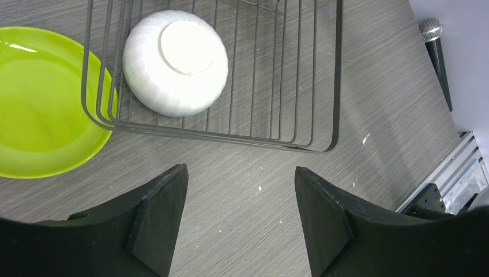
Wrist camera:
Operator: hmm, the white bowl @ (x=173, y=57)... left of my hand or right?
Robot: My answer: left.
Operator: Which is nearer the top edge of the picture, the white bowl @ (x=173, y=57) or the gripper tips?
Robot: The white bowl @ (x=173, y=57) is nearer the top of the picture than the gripper tips.
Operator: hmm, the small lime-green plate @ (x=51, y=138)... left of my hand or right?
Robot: My answer: left.
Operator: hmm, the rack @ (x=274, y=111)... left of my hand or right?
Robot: My answer: right.
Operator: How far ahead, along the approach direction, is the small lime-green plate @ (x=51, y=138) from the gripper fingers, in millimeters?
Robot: Roughly 86 mm ahead of the tips.
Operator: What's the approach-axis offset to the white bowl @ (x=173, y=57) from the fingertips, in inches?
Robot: 4.9 in or so.
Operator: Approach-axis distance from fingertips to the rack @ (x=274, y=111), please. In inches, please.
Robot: 7.7 in in the pointing direction.
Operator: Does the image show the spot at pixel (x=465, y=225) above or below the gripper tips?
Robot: The spot at pixel (x=465, y=225) appears below the gripper tips in the image.
